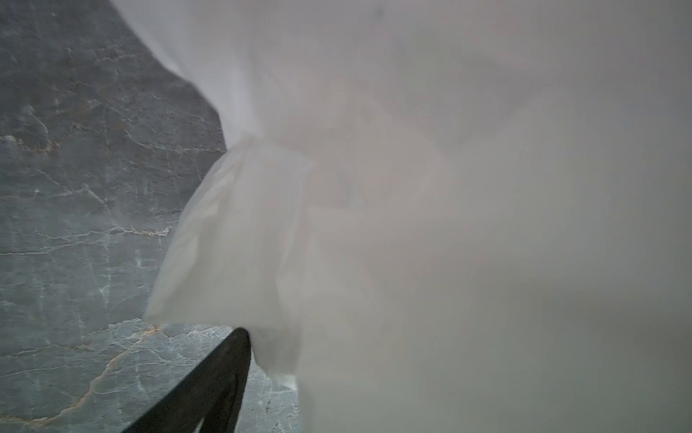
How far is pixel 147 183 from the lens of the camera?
0.553 ft

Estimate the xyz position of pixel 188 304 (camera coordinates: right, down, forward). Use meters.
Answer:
(-0.114, 0.066, 0.176)

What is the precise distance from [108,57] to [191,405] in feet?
0.68

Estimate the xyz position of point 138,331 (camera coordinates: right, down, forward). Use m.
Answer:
(-0.147, 0.082, 0.172)

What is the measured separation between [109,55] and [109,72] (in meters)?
0.01

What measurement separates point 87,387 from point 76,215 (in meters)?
0.11

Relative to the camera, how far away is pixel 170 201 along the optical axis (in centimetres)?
17.2

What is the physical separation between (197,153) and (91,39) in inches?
3.50

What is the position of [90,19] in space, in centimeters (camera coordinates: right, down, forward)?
(-16.4, -11.3, 15.5)

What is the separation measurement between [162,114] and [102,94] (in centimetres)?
3.6

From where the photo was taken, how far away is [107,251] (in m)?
0.17

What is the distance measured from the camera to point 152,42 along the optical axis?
16.5 centimetres

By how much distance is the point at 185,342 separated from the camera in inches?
7.08

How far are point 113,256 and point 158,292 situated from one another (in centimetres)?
3.6

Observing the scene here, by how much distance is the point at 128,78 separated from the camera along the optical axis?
0.532 feet

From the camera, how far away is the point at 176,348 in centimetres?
17.9

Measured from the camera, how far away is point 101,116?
160mm

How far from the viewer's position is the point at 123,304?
0.17m
